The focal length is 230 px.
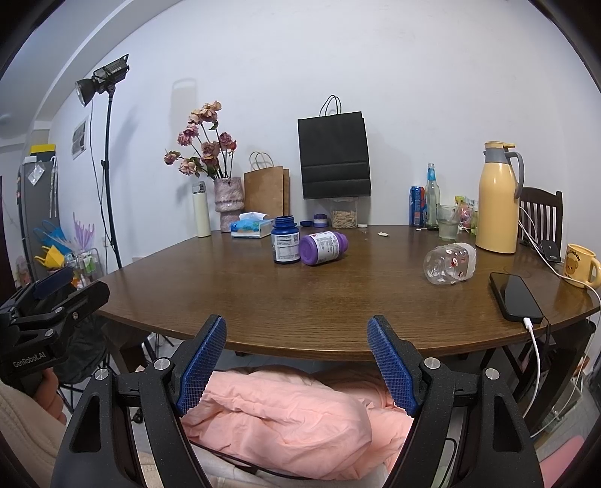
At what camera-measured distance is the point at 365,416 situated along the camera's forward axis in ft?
0.634

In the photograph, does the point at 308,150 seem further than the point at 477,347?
Yes

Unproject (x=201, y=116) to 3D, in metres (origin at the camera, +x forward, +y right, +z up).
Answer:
(0.658, -0.339, 0.493)

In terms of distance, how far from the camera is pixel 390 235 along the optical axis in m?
0.731

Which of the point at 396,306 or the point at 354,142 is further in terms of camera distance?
the point at 354,142

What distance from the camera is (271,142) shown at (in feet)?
3.036

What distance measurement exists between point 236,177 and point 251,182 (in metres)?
0.068

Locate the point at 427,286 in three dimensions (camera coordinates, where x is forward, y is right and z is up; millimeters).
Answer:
(339, 217, -53)

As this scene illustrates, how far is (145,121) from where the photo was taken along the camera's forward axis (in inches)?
39.86

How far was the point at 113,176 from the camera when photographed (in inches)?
46.51

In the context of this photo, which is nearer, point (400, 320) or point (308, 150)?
point (400, 320)

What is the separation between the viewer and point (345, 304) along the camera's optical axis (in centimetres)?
31.3

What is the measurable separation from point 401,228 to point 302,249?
0.524 meters

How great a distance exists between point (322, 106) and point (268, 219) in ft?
1.792

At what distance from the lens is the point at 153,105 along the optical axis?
38.28 inches

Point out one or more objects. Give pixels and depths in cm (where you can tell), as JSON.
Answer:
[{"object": "clear cup", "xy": [450, 263]}, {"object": "white cable", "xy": [538, 360]}, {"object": "crumpled pink blanket", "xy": [278, 409], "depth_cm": 20.8}, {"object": "cream sleeve", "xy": [23, 428]}, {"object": "yellow mug", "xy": [579, 265]}, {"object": "yellow thermos jug", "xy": [498, 197]}]

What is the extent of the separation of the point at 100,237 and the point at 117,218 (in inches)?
13.46

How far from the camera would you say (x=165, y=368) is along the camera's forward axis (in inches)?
2.63
